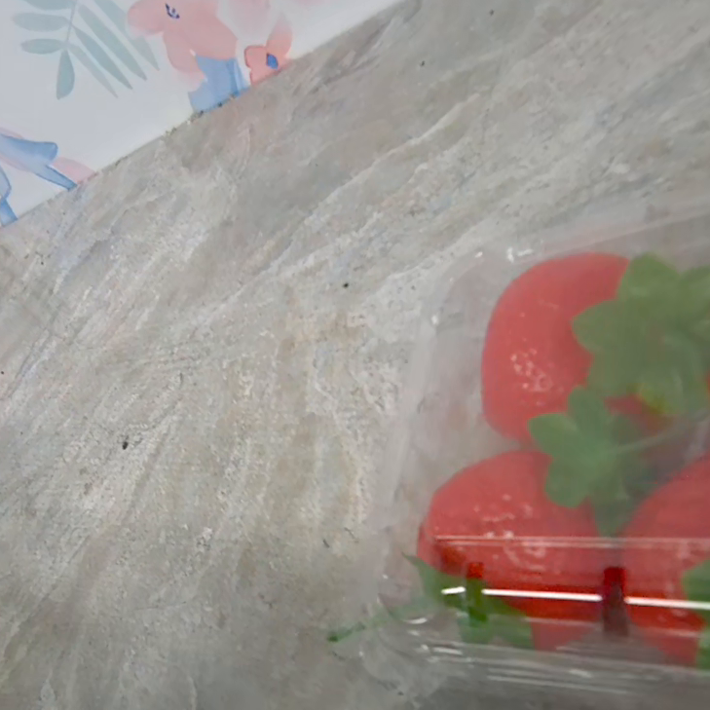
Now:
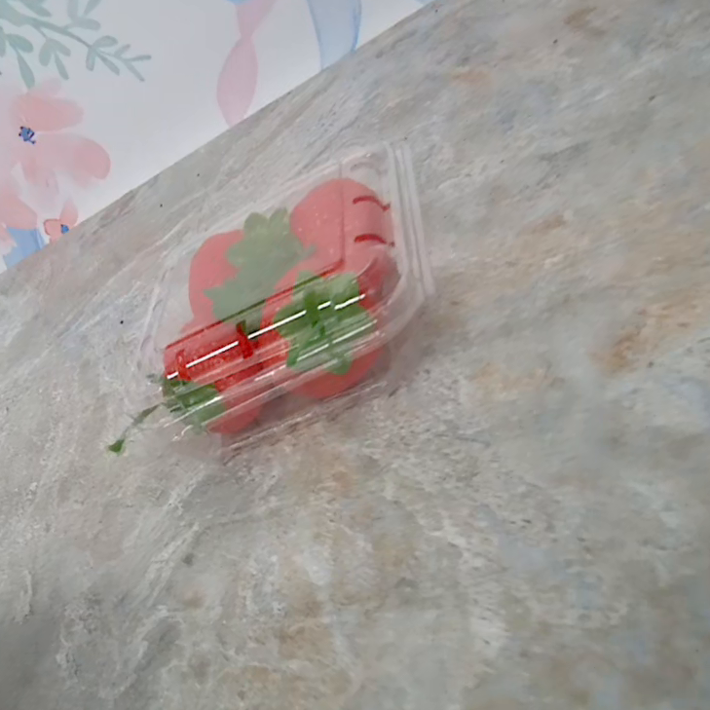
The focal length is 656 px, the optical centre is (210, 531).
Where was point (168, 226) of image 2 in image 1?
[431, 112]
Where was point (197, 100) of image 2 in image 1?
out of view
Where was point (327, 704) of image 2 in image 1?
out of view
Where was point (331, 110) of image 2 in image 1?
out of view
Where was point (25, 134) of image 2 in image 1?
out of view
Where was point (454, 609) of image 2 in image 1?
out of view
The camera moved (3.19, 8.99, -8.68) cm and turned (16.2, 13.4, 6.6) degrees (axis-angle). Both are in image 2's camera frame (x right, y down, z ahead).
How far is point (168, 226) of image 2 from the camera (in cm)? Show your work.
In image 1: (431, 112)
Lens distortion: small, but non-square pixels can throw off triangulation
Estimated depth: about 39.2 cm
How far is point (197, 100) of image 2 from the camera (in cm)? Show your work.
In image 1: out of view, so can't triangulate
Estimated depth: about 45.5 cm
